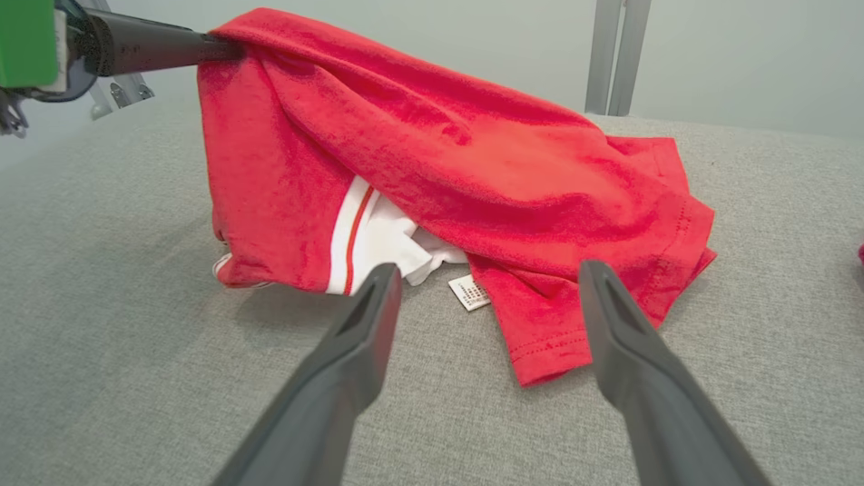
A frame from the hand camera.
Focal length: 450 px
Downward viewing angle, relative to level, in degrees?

44

